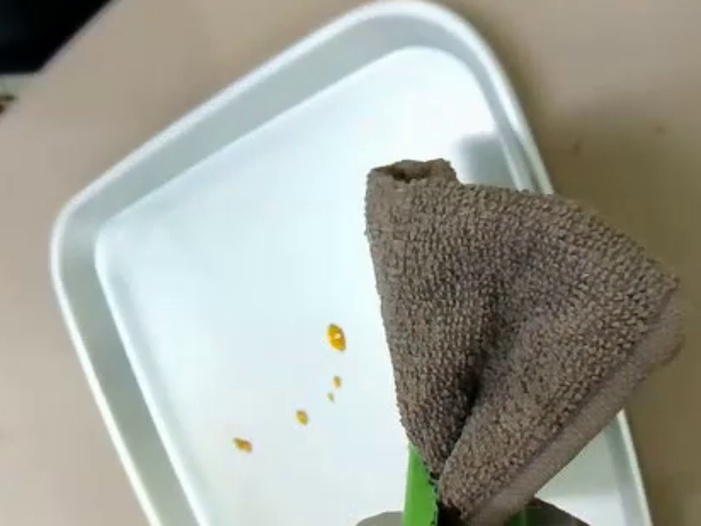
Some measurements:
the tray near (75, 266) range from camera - 36.1 centimeters
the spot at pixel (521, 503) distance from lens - 10.9 centimeters
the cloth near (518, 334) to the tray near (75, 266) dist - 32.0 centimeters
